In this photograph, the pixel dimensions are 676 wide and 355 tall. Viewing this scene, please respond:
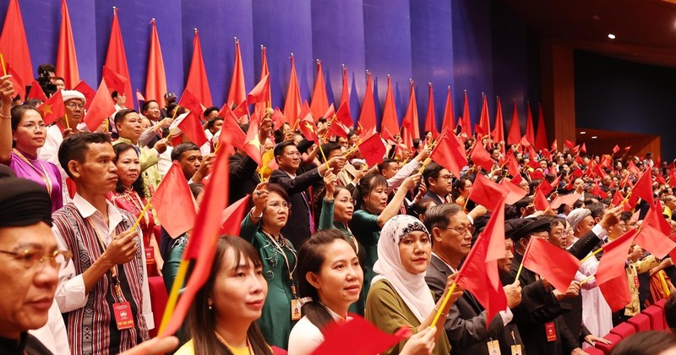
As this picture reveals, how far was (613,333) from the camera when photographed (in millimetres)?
3520

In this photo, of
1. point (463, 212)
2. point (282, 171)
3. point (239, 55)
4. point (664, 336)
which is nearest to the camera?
point (664, 336)

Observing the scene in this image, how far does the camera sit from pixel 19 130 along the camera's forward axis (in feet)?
9.67

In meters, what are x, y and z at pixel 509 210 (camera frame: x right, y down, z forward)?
(1.08, 0.20, 4.93)

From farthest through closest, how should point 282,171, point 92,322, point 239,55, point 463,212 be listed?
point 239,55 → point 282,171 → point 463,212 → point 92,322

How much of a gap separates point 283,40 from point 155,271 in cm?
603

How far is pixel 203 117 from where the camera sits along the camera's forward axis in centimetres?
630

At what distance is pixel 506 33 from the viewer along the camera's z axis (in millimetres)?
14445

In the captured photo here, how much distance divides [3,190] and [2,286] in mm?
130

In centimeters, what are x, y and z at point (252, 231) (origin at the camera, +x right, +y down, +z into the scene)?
(-33, 21, 302)

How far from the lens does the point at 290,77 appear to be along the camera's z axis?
8852 mm

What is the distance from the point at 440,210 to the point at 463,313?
1.50ft

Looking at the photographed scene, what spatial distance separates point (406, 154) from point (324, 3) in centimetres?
344

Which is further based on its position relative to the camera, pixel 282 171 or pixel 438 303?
pixel 282 171

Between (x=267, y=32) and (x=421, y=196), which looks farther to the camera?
(x=267, y=32)

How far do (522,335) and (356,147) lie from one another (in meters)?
1.75

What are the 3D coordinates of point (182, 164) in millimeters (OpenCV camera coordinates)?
(-726, -61, 3650)

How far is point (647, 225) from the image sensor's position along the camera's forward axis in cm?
364

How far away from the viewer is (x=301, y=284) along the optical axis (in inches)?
85.4

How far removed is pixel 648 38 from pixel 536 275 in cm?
1261

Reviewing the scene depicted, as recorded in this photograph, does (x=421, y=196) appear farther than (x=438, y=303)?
Yes

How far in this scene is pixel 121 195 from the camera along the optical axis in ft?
10.6

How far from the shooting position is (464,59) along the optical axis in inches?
513
